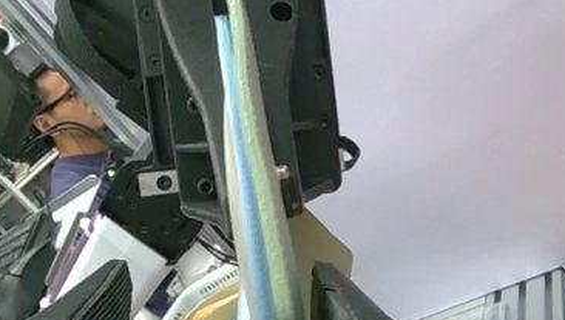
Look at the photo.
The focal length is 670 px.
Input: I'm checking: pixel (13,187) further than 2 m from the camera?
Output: yes
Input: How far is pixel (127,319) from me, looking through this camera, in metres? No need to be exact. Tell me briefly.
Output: The estimated depth of pixel (127,319) from the camera is 0.14 m.
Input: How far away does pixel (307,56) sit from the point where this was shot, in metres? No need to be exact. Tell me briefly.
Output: From the viewpoint of this photo, pixel (307,56) is 0.25 m away.
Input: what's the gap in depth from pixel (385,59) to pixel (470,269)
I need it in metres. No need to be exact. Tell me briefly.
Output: Pixel (470,269) is farther from the camera than pixel (385,59) by 0.10 m.
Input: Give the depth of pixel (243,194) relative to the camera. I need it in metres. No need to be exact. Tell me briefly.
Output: Pixel (243,194) has a depth from the camera of 0.14 m.
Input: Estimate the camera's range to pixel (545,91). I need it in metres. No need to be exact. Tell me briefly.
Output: Seen from the camera, pixel (545,91) lies at a depth of 0.62 m.
